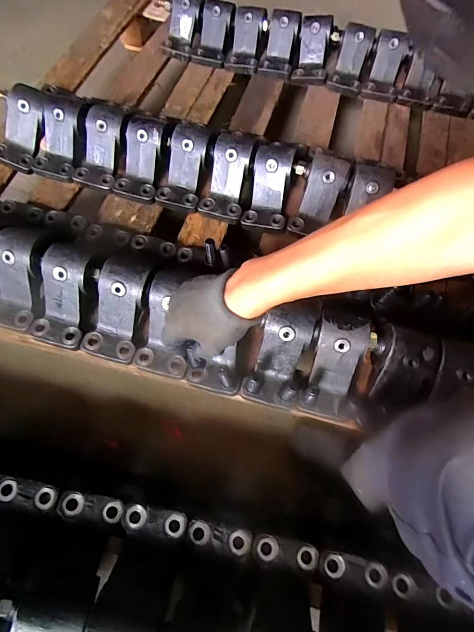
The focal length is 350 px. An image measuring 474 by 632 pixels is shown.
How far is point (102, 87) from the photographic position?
108.0 cm

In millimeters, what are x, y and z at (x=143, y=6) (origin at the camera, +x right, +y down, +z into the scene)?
(-246, -817, 932)

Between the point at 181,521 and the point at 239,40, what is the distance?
1001 mm

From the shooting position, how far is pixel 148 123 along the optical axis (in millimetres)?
637

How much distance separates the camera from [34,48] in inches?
40.50

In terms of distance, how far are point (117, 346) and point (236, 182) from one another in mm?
363

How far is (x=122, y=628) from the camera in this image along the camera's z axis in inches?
13.96

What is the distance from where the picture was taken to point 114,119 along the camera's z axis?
645 mm

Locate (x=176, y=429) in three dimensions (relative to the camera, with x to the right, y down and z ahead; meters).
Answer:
(-0.105, 0.196, 0.611)

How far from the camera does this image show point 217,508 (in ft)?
1.82

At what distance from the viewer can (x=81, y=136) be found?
668 mm

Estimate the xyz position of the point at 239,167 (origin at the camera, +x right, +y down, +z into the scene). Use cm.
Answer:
(0.4, -26.9, 63.8)

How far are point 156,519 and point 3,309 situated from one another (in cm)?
39.2

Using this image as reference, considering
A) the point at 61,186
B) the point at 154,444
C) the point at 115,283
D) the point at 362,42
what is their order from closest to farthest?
the point at 115,283 → the point at 154,444 → the point at 61,186 → the point at 362,42

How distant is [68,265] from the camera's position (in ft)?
1.68

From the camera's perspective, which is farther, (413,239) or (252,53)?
(252,53)

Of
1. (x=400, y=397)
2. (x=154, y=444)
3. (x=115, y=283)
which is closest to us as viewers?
(x=400, y=397)

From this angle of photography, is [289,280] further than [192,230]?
No

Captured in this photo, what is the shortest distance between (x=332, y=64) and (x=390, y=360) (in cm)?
78.7

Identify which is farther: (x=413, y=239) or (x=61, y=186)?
(x=61, y=186)

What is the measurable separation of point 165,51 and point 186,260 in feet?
1.99

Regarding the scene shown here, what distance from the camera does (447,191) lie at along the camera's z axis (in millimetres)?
277

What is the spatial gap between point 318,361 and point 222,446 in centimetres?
23.9
